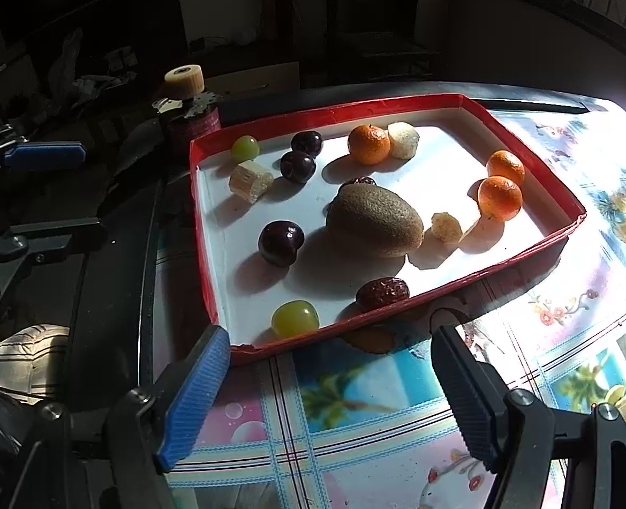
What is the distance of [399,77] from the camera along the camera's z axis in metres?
1.295

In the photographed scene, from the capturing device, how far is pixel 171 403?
0.071 meters

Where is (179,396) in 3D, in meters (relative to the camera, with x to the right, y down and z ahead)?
(-0.035, 0.037, 0.074)

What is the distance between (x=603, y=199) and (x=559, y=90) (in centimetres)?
129.1

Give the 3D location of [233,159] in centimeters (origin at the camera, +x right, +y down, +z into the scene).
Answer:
(-7.3, -8.6, 28.7)

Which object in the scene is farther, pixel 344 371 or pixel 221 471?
pixel 344 371

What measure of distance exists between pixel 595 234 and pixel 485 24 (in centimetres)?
171.6

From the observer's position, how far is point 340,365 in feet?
0.579

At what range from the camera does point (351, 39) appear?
1290 millimetres

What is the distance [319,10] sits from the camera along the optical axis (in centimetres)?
141.8

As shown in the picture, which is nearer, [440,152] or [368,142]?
[368,142]

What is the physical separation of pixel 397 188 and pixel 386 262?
76mm

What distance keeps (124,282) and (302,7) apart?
1.796 metres

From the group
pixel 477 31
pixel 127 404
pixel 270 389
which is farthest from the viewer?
pixel 477 31

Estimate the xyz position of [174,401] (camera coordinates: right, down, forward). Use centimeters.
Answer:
(-3.5, 3.7, 7.2)

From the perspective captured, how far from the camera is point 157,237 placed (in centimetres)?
23.7

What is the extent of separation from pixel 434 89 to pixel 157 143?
0.342 meters

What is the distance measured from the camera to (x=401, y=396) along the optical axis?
163mm

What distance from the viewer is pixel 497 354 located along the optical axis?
6.77 inches

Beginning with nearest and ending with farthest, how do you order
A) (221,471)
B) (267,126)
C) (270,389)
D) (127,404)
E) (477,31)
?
(127,404), (221,471), (270,389), (267,126), (477,31)

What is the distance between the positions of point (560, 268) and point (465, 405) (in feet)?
0.651

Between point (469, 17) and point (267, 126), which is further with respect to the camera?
point (469, 17)

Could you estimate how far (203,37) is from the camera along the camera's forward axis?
1576mm
